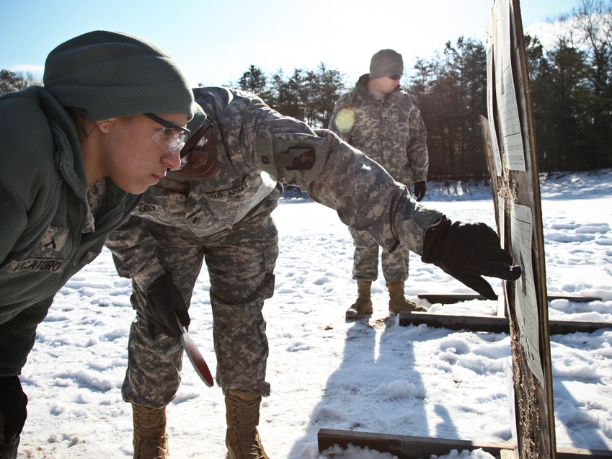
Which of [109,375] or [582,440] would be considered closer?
[582,440]

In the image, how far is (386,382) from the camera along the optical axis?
2.68m

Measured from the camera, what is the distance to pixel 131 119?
1275 millimetres

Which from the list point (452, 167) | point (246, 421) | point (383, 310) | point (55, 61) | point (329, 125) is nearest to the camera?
point (55, 61)

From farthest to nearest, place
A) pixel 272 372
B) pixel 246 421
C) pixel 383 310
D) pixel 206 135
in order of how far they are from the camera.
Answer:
pixel 383 310
pixel 272 372
pixel 246 421
pixel 206 135

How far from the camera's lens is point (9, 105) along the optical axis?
1.02m

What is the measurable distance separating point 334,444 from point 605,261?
3949 millimetres

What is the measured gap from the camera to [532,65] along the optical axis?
23275 millimetres

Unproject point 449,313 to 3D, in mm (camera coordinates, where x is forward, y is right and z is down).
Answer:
(3670, 1143, 672)

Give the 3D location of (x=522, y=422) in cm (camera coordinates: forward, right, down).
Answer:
(154, 72, 65)

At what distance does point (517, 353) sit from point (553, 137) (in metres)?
24.7

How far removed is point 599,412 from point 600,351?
68 cm

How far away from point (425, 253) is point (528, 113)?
52cm

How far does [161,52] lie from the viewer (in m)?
1.32

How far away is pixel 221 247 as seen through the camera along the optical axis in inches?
88.0

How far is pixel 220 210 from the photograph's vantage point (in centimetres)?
202

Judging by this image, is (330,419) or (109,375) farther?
(109,375)

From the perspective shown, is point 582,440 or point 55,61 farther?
point 582,440

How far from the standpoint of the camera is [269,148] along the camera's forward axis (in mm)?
1659

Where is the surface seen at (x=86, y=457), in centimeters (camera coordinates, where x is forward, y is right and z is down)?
(217, -101, 106)

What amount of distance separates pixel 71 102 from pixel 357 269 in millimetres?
3005

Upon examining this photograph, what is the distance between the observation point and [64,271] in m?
1.34

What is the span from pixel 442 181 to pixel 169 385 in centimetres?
2364
